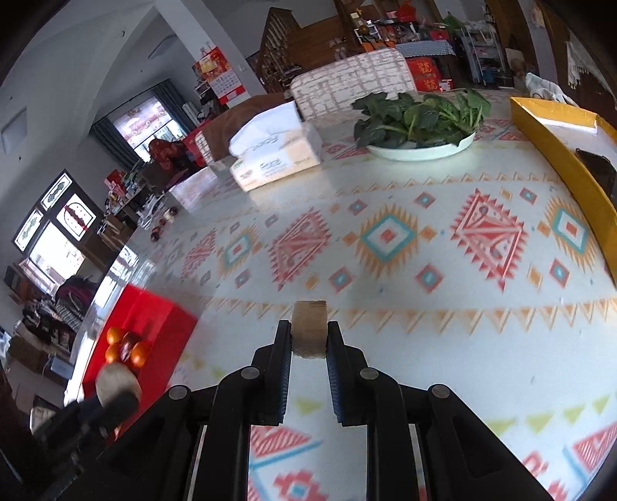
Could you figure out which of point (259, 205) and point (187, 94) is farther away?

point (187, 94)

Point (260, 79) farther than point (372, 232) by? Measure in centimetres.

197.2 centimeters

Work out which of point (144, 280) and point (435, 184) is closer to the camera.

point (435, 184)

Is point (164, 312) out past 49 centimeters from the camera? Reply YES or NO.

NO

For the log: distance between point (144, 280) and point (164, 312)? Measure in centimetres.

18.1 centimeters

